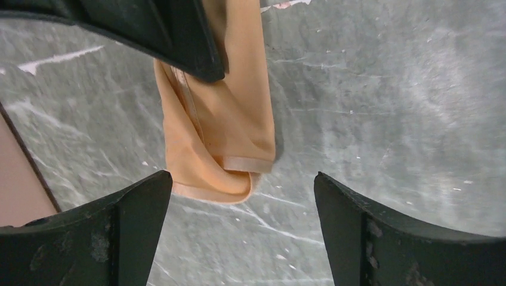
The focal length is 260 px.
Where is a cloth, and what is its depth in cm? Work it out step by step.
Position in the image: (218, 121)
Endpoints: (162, 108), (270, 95)
Size in the image = sqrt((270 - 162)^2 + (108 - 95)^2) = 109 px
Real size: about 7.4 cm
Distance from the camera = focal length * real size / size in the image = 260 * 7.4 / 109 = 17.7 cm
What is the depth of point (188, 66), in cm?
15.4
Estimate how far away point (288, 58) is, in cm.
16.8
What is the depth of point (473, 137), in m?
0.153
